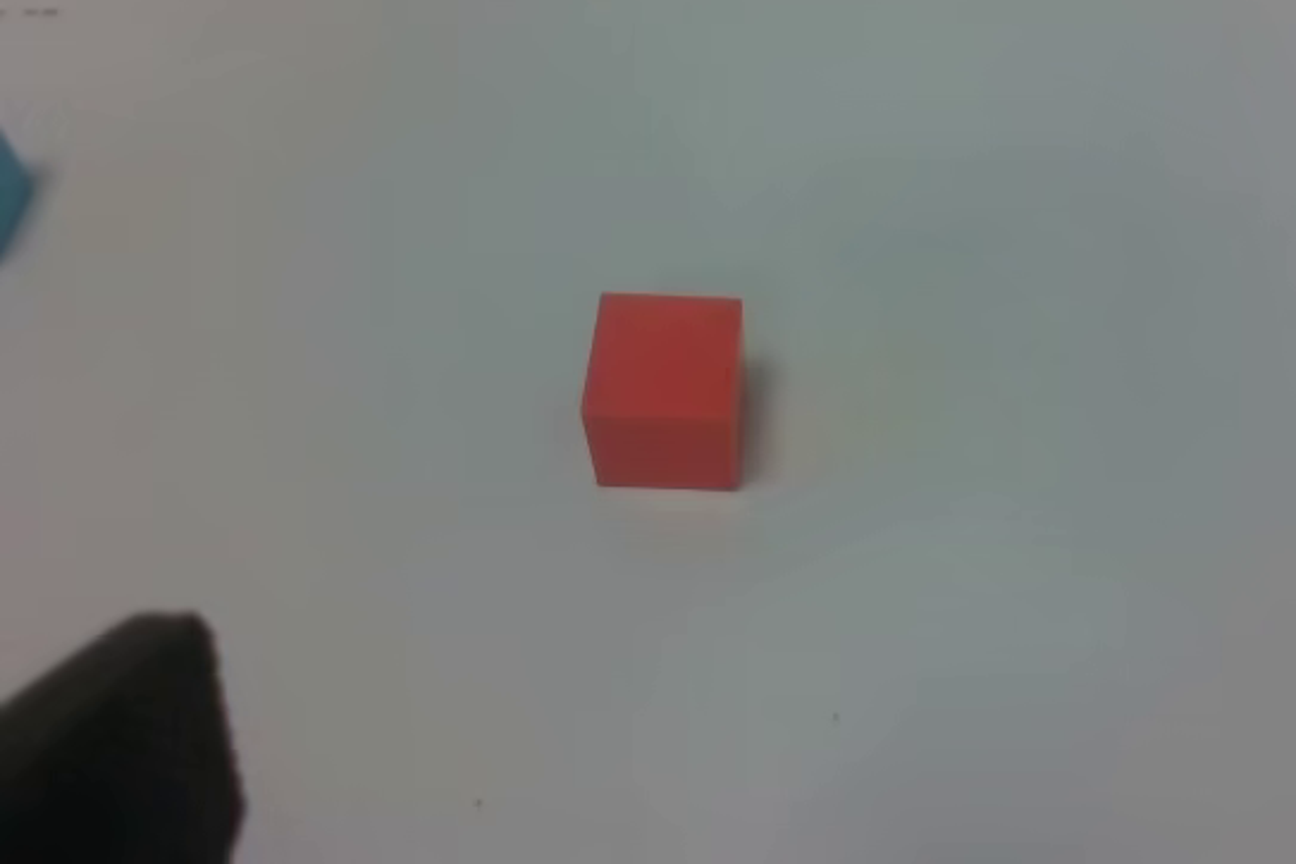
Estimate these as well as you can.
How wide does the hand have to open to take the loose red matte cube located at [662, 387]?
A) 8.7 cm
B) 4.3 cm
B
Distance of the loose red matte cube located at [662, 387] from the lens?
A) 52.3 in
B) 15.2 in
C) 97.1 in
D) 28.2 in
B
